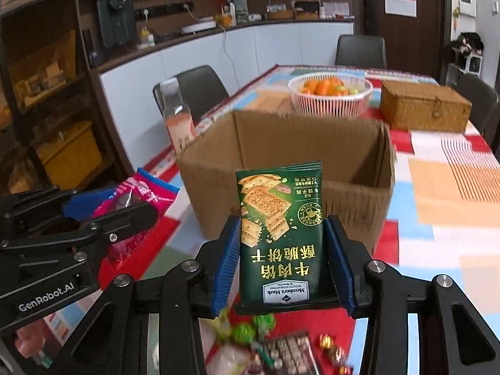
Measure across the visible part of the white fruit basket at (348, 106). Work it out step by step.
True size ≈ 22.9 cm
Edges: (289, 91), (370, 95)
Size in the image = √((370 - 289)² + (95 - 91)²) = 81 px
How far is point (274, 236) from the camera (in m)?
0.11
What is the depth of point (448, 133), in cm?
54.6
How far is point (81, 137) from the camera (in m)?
0.83
